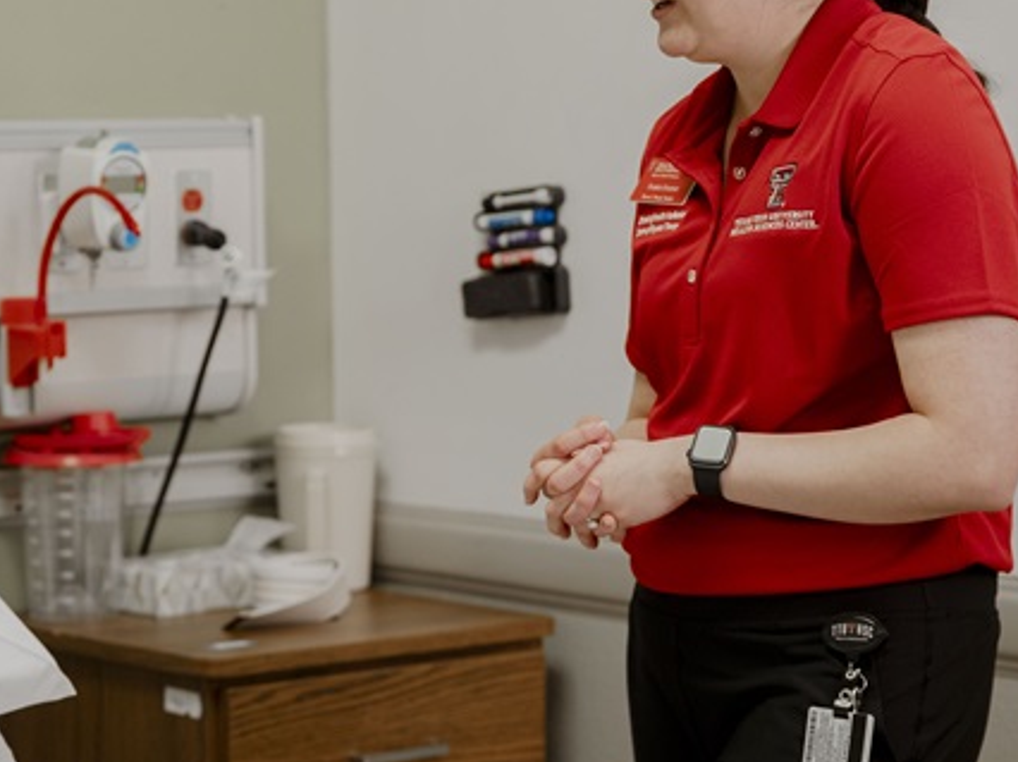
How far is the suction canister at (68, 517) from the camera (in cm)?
299.8
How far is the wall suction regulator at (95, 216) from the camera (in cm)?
292.2
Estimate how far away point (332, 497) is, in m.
3.19
